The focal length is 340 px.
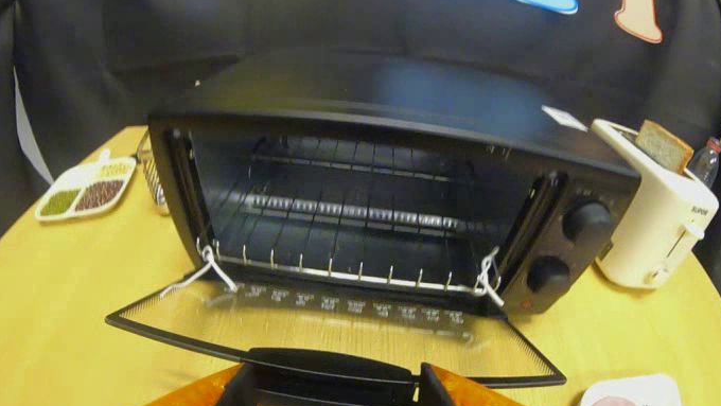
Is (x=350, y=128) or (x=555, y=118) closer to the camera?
(x=350, y=128)

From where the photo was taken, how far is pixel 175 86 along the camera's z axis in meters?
0.597

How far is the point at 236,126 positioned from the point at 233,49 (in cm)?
51.2

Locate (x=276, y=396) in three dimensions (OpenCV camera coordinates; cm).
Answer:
(-3.8, 10.1, 12.9)

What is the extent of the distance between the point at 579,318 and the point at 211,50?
757mm

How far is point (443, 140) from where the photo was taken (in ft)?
0.562

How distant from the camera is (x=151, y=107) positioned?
2.033 feet

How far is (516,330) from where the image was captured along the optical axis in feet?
0.894

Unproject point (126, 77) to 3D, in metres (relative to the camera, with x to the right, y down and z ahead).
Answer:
(-0.505, -0.332, 0.570)

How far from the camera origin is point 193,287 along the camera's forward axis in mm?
279

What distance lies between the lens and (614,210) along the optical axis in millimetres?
187

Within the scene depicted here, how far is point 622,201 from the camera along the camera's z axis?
0.182 metres

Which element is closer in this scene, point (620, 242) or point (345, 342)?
point (345, 342)

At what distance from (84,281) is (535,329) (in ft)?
1.580

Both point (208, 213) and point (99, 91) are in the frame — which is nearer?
point (208, 213)

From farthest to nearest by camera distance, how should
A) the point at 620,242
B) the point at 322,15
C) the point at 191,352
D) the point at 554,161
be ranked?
1. the point at 322,15
2. the point at 620,242
3. the point at 191,352
4. the point at 554,161

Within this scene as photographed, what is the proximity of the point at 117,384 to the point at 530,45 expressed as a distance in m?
0.834

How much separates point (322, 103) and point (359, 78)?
0.078 meters

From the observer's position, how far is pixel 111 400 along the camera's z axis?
0.167 m

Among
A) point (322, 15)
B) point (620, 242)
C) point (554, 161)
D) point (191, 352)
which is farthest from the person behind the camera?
point (322, 15)

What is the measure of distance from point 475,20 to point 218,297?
0.652 meters

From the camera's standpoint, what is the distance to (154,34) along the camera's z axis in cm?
51.7

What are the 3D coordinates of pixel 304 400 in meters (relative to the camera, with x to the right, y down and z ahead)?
(-0.024, 0.101, 0.128)
